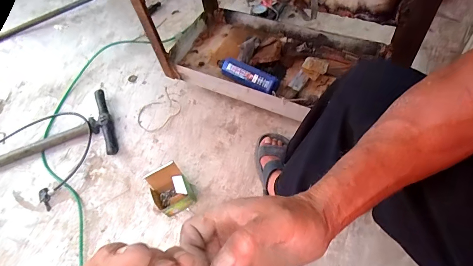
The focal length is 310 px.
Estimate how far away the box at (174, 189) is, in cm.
79.8
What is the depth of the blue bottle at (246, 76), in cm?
90.9
